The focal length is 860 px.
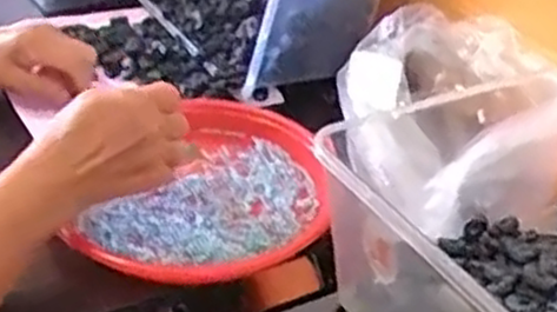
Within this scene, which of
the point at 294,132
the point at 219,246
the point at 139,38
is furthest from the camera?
the point at 139,38

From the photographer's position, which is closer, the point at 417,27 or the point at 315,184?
the point at 315,184

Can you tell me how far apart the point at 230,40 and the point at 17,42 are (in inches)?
8.81

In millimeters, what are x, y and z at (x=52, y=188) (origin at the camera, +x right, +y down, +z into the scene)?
(-161, 24, 623)

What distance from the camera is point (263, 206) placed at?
727mm

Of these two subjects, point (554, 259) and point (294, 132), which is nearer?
point (554, 259)

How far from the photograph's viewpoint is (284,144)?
2.669 ft

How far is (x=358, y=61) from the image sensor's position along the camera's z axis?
796 millimetres

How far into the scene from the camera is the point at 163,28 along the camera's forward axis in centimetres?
95.4

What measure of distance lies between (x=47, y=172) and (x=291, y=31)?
1.080ft

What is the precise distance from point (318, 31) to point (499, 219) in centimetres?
29.5

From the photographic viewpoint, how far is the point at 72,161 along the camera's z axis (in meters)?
0.631

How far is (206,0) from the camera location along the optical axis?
99.6cm

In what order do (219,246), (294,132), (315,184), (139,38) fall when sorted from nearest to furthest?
1. (219,246)
2. (315,184)
3. (294,132)
4. (139,38)

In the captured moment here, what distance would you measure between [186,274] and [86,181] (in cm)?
10.0

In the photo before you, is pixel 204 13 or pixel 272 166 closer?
pixel 272 166

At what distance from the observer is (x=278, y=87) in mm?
901

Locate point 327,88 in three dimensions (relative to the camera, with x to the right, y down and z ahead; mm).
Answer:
(49, -66, 848)

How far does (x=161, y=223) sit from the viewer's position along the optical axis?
0.697 metres

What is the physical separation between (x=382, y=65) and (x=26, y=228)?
36.2 centimetres

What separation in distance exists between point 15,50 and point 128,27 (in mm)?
209

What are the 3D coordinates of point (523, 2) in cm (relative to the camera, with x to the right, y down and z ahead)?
(25.5, -16.0, 88.5)

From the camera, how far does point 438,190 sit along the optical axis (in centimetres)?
66.3
